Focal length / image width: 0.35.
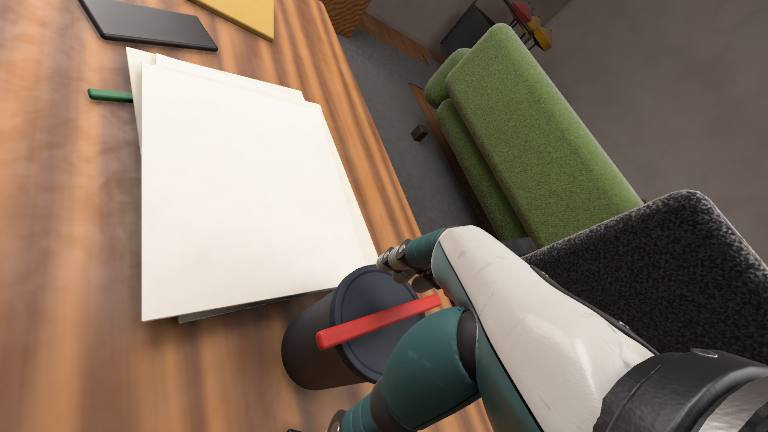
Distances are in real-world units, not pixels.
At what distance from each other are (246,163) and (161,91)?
0.395 feet

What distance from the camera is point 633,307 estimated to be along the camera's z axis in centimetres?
48.1

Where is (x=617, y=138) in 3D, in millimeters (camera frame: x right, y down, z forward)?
(2897, -961, 3564)

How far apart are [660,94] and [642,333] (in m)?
4.21

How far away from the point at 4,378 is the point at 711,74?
15.976 feet

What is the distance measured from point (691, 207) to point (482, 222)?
1928 mm

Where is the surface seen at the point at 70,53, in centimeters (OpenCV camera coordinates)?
(-34.9, -18.1, 32.0)

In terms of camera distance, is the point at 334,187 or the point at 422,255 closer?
the point at 422,255

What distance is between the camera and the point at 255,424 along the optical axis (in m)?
0.26

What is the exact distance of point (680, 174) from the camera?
10.395 ft

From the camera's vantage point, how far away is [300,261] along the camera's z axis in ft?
1.08

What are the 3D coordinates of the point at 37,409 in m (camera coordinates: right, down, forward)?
(-0.233, 0.130, 0.193)

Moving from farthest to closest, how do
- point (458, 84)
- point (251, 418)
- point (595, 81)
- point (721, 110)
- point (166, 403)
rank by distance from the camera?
1. point (595, 81)
2. point (721, 110)
3. point (458, 84)
4. point (251, 418)
5. point (166, 403)

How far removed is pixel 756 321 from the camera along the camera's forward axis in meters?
0.39

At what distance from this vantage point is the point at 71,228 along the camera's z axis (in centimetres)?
24.8

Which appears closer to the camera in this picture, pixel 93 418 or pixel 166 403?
pixel 93 418

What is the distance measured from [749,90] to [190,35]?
4.64 m

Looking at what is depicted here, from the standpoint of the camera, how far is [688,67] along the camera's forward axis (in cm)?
310.8

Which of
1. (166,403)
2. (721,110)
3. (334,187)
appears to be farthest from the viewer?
(721,110)

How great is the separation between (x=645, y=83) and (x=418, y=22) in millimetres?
2757

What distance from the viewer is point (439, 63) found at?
3.75 m

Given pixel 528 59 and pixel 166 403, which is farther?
pixel 528 59

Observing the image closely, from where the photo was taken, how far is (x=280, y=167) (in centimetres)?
38.0
